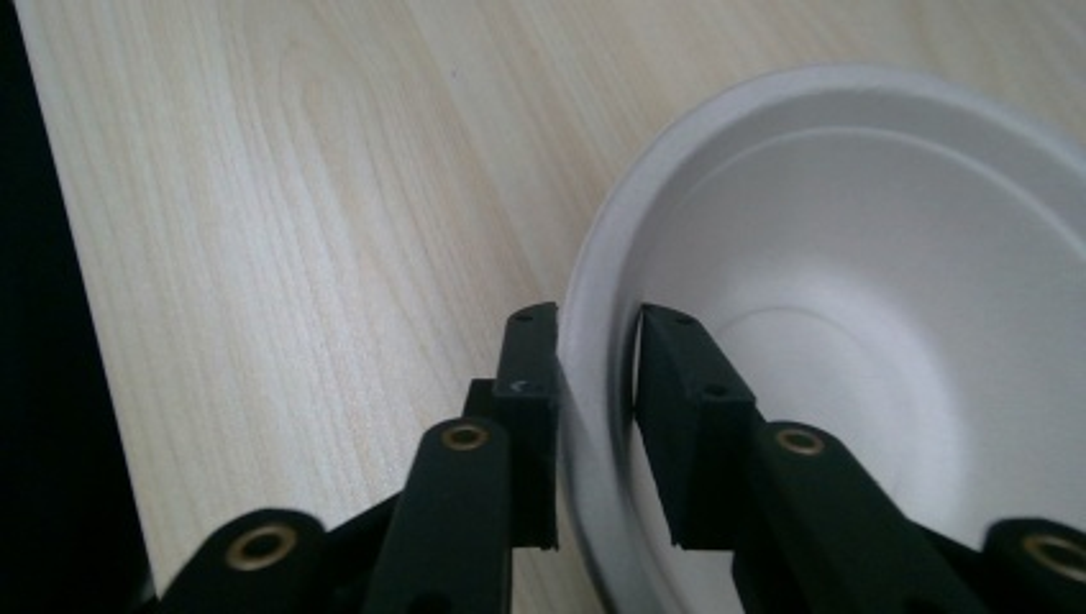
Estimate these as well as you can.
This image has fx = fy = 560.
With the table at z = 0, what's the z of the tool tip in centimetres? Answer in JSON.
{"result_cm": 2.6}
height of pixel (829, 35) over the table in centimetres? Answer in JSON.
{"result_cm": 0.0}
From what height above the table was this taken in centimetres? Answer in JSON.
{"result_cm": 13.6}
